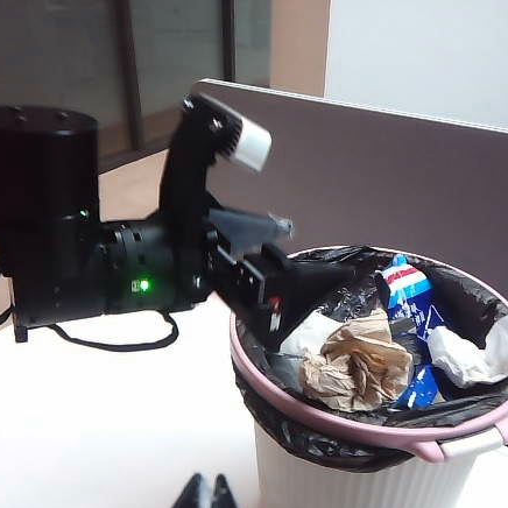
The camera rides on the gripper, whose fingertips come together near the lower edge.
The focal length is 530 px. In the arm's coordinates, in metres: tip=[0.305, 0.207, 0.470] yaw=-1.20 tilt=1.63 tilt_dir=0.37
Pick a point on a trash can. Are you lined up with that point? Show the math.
Trash can: pixel (332, 507)
Where the gripper would land if lowered straight down: below the image
Gap right in the image ≈ 0.056 m
Gap up in the image ≈ 0.221 m
Image right, in the arm's axes = (cos(yaw), sin(yaw)) = (cos(-1.20), sin(-1.20)) = (0.362, -0.932)
Image up, in the arm's axes = (-sin(yaw), cos(yaw)) = (0.932, 0.362)
Move = gap right × image right + gap up × image up = 0.056 × (0.362, -0.932) + 0.221 × (0.932, 0.362) = (0.226, 0.028) m
Goal = tip + move = (0.305, 0.207) + (0.226, 0.028) = (0.531, 0.235) m
Length of the move = √(0.226² + 0.028²) = 0.228 m
Lined up (within 0.02 m)? 0.228 ≥ 0.02, so no
